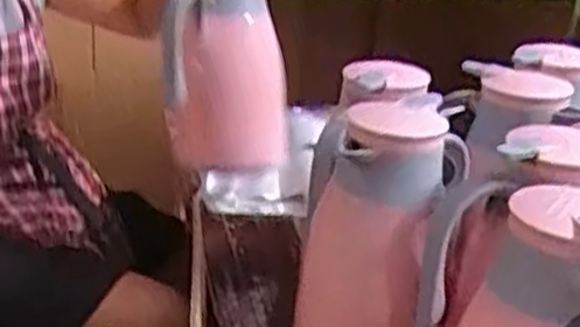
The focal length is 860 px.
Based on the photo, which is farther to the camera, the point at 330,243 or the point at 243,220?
the point at 243,220

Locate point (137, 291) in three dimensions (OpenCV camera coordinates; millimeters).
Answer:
(-228, 191, 1269)

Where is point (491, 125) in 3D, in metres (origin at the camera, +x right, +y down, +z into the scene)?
(0.207, -0.038, 0.907)

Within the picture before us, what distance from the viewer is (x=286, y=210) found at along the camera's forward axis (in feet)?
3.900

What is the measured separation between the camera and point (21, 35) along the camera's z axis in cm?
130.6

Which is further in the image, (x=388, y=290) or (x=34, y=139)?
(x=34, y=139)

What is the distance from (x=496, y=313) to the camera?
2.003 ft

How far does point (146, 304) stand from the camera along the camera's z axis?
1.285 meters

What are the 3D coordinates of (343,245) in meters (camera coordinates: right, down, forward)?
(0.048, 0.074, 0.781)

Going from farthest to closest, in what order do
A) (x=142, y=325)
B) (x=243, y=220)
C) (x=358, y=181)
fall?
(x=142, y=325) → (x=243, y=220) → (x=358, y=181)

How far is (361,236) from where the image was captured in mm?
766

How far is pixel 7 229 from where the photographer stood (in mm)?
1301

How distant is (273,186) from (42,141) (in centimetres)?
44.3

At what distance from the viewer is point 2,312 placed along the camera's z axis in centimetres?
134.4

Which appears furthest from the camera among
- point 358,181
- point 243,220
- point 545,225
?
point 243,220

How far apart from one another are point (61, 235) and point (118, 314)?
0.163 meters

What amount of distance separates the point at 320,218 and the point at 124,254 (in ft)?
2.580

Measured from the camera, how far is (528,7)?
1750mm

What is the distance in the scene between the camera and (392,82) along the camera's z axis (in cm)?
84.7

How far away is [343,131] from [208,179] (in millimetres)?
409

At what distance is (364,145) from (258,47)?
31.8 centimetres

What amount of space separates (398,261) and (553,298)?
0.666 feet

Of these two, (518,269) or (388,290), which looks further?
(388,290)
